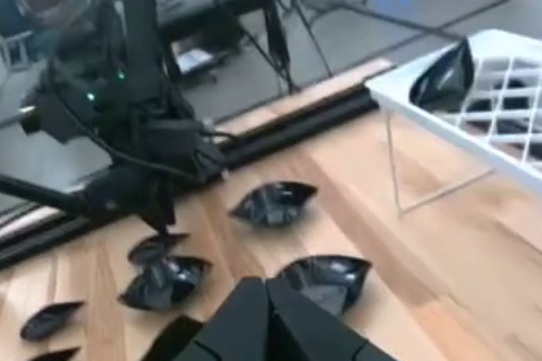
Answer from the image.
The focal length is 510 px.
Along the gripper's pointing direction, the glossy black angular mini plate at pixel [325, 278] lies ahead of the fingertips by 0.349 m.
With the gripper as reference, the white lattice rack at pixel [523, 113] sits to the right.
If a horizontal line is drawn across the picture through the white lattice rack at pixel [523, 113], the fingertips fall below it.
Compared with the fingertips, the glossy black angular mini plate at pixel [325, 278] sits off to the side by 0.096 m right.
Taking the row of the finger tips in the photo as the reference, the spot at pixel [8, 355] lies below it.
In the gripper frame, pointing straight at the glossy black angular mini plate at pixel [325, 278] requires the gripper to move down.
